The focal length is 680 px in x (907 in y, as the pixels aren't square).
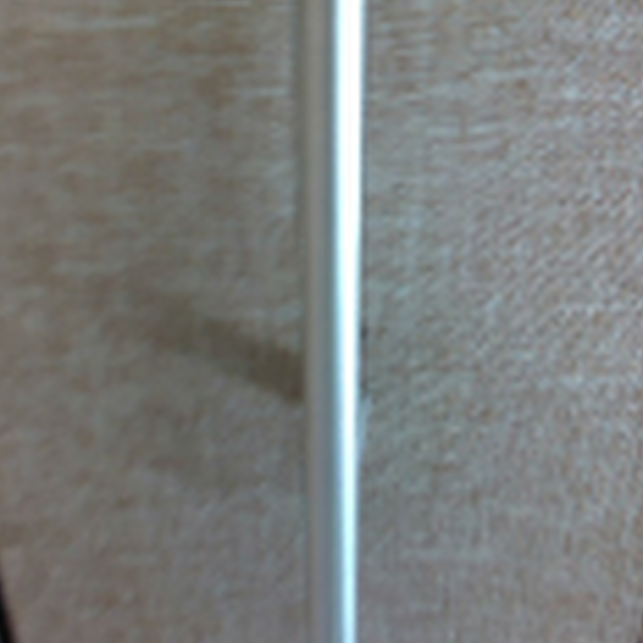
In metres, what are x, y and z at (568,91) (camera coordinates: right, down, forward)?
(0.054, -0.037, 0.151)

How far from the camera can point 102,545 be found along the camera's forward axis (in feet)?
0.65

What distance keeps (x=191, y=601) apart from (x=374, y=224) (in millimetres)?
104

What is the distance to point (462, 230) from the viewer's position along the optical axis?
163 millimetres

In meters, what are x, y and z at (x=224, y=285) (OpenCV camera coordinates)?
(-0.024, -0.007, 0.166)

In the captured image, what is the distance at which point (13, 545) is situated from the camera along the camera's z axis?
197 mm

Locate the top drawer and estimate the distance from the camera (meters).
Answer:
[124,340], 0.172 meters

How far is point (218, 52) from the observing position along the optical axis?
146mm

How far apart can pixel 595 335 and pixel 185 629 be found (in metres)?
0.13

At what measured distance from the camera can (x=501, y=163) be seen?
0.16 meters

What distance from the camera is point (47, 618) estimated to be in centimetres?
20.8

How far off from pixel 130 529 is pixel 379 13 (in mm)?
125

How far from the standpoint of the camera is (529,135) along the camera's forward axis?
155mm

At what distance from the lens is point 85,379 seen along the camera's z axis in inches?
6.96

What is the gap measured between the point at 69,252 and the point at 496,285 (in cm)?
10.3
